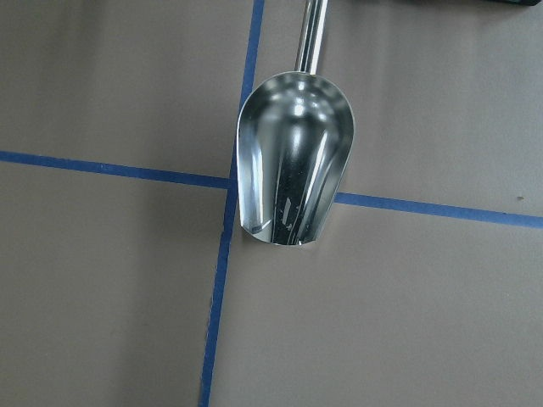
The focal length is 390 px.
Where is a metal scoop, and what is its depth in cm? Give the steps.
Location: (293, 161)
Opposite edges: (237, 122), (353, 122)
Size in pixels = 353 - 237 = 116 px
True size ≈ 9.5 cm
Distance from the camera = focal length · true size / size in pixels = 390 · 9.5 / 116 = 31.9 cm
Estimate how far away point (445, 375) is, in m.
0.346
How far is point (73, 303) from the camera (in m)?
0.365
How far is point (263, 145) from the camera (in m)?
0.336
